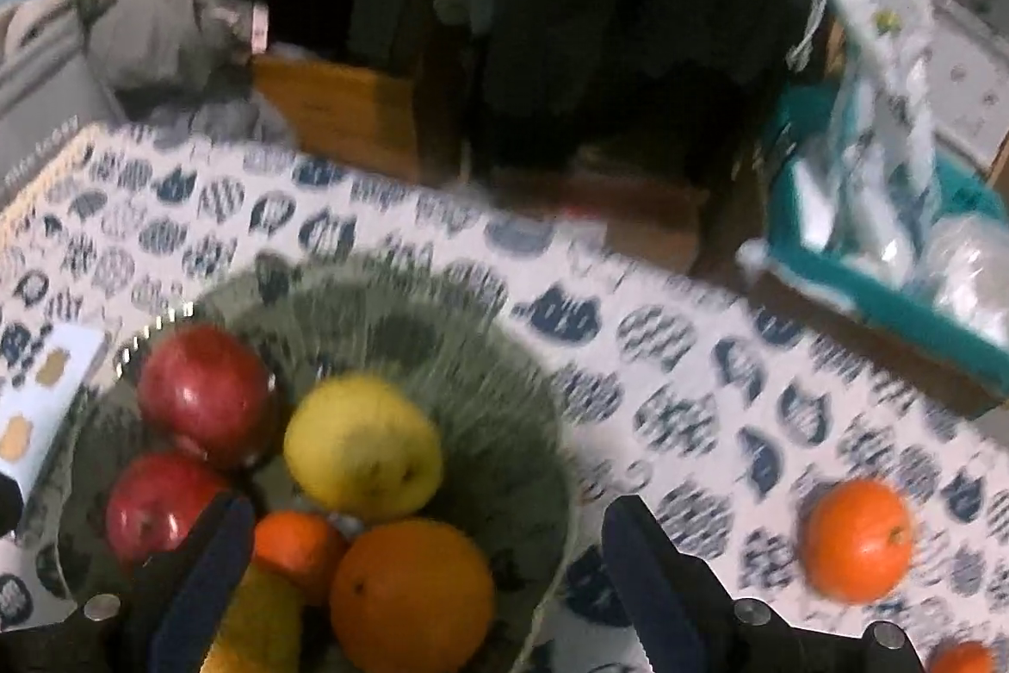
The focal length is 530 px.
How far would I have to move to get from the loose orange at pixel column 859, row 540 to the yellow pear at pixel column 362, row 448 in a straight line? Round it.
=> 9 in
width check, the yellow pear vs 2 in: is it wider
(yes/no)
=> yes
Please compute the straight-line distance between the bowl at pixel column 535, row 426 and the small mandarin at pixel column 296, row 549. Round it.
=> 4 in
which is deeper the yellow pear or the big orange at pixel column 412, row 600
=> the yellow pear
